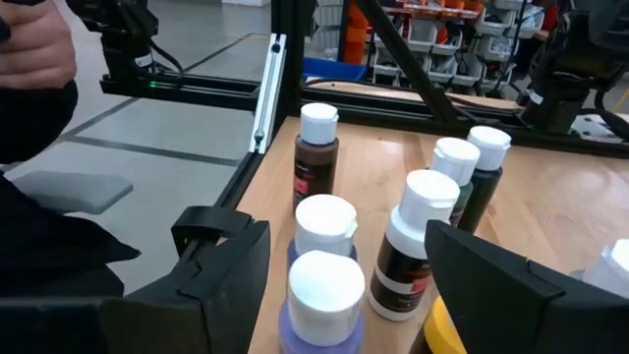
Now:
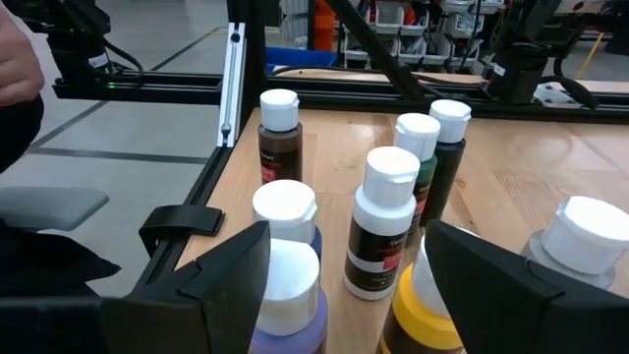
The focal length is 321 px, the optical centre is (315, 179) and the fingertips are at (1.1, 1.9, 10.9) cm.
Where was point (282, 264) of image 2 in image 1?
[326, 278]
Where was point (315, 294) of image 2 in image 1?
[357, 310]
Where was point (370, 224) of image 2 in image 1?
[403, 245]
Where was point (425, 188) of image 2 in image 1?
[458, 213]
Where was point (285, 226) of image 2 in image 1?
[326, 241]
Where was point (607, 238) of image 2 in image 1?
out of view
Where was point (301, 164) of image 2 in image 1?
[333, 178]
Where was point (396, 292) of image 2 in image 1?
[429, 316]
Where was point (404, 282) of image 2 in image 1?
[438, 307]
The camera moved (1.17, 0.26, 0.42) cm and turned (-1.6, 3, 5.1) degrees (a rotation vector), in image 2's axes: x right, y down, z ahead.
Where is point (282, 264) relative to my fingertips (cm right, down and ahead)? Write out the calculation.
In image 1: (326, 278)
Lens distortion: small
Without the rotation = (326, 278) rotated by (1.6, -3, -5.1) degrees = (317, 268)
Shift in x = 317 - 282 = 35 px
Pixels from centre = 317 - 315 = 2 px
Depth = (focal length * move right - pixels from centre * move ahead) / shift = (321 * 1.17 - 2 * 0.42) / 35 = (375.57 - 0.84) / 35 = 374.73 / 35 = 10.7 cm
Right of the camera = (x - centre x) * depth / focal length = (282 - 315) * 10.7 / 321 = -1.1 cm
Down from the camera = (y - centre y) * depth / focal length = (264 - 179) * 10.7 / 321 = 2.8 cm
From the fingertips = (right, down, depth) - fingertips = (-1.1, 2.8, 10.7) - (1.1, 1.9, 10.9) = (-2.2, 0.9, -0.2) cm
Between the fingers? maybe
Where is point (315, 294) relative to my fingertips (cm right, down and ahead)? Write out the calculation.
In image 1: (357, 310)
Lens distortion: small
Without the rotation = (357, 310) rotated by (1.6, -3, -5.1) degrees = (351, 295)
Shift in x = 351 - 315 = 36 px
Pixels from centre = 351 - 315 = 36 px
Depth = (focal length * move right - pixels from centre * move ahead) / shift = (321 * 1.17 - 36 * 0.42) / 36 = (375.57 - 15.12) / 36 = 360.45 / 36 = 10.0 cm
Right of the camera = (x - centre x) * depth / focal length = (315 - 315) * 10.0 / 321 = 0.0 cm
Down from the camera = (y - centre y) * depth / focal length = (294 - 179) * 10.0 / 321 = 3.6 cm
From the fingertips = (right, down, depth) - fingertips = (0.0, 3.6, 10.0) - (1.1, 1.9, 10.9) = (-1.1, 1.7, -0.9) cm
Between the fingers? maybe
